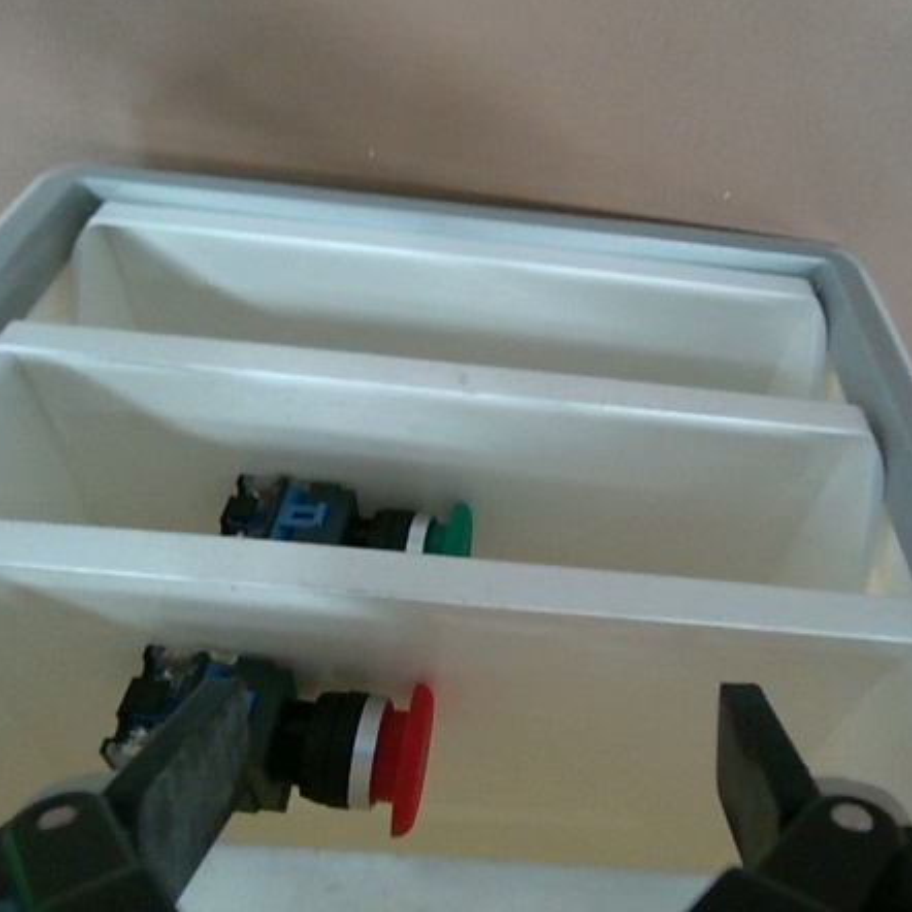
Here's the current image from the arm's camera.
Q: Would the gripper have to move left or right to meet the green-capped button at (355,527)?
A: Should be left.
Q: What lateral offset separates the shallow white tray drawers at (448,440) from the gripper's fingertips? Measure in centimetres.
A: 1.6 centimetres left.
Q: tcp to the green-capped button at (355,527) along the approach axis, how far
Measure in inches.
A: That'd be 3.8 inches.
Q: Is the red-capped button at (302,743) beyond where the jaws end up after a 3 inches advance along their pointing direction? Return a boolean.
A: False
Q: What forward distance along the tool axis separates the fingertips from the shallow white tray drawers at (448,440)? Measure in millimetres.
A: Approx. 86 millimetres.
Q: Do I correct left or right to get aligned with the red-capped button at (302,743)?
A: Hmm, left.
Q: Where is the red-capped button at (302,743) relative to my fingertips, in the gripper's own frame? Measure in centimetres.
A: The gripper should go 4.9 centimetres left, 2.3 centimetres down and 3.8 centimetres forward.
